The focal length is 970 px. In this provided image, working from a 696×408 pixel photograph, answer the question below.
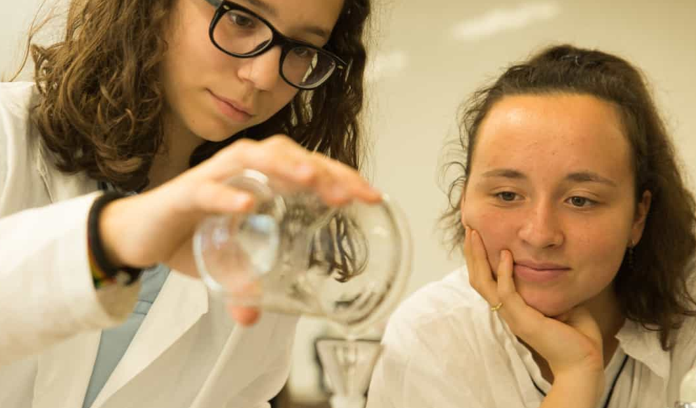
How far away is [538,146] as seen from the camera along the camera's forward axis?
5.04 ft

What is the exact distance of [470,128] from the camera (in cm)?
173

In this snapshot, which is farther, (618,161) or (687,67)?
(687,67)

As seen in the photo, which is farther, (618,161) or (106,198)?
(618,161)

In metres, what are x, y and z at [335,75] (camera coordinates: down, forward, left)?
(-0.21, 1.57, 0.02)

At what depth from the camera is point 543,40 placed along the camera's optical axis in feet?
15.7

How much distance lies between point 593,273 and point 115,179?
2.48 feet

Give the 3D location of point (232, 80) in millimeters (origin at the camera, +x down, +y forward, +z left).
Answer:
(-159, 1241, 148)

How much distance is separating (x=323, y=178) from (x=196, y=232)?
12 cm

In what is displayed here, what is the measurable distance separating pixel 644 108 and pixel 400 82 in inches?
134

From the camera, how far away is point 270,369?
1.57 metres

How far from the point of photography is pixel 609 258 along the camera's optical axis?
1552 mm

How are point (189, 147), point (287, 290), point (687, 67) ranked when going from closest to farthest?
point (287, 290) → point (189, 147) → point (687, 67)

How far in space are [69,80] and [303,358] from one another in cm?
432

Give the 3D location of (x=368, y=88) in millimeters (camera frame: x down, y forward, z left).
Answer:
(-214, 1797, -37)

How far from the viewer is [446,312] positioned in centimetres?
166

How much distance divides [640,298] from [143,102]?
2.99 ft

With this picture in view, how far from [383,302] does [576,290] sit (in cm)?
80

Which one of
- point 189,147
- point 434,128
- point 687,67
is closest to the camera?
point 189,147

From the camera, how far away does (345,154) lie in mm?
1613

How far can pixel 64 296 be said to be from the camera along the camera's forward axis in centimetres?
82

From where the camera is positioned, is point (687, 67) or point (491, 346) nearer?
point (491, 346)

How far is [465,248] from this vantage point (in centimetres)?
162
